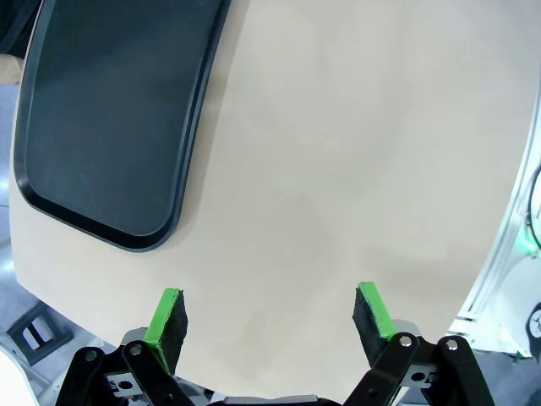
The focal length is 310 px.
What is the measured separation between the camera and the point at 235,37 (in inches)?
9.60

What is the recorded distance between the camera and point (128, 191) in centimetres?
29.1

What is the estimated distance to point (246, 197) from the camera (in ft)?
0.907

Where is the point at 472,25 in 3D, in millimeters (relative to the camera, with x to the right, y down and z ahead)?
(190, -171, 204)

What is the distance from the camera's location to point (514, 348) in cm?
39.6

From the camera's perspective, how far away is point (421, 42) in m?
0.220

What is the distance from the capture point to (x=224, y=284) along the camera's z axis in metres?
0.301

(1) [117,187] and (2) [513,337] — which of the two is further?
(2) [513,337]

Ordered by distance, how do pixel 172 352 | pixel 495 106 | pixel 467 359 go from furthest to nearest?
pixel 495 106 → pixel 172 352 → pixel 467 359

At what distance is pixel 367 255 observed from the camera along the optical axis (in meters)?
0.272

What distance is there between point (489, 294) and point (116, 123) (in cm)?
56.1

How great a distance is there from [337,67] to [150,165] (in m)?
0.195

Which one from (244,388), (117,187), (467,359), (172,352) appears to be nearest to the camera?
(467,359)

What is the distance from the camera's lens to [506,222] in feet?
1.182

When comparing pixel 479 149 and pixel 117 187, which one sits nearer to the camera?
pixel 479 149

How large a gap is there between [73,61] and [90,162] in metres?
0.123

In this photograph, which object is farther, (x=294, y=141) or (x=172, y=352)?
(x=294, y=141)

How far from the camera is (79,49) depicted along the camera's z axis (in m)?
0.264

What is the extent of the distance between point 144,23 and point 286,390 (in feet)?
1.429

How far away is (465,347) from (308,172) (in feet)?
0.655

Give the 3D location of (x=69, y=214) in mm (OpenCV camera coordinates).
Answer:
(-235, 7, 307)

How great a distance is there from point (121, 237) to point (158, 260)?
4.8cm

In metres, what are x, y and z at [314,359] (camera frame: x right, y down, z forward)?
(0.049, 0.166, 0.307)
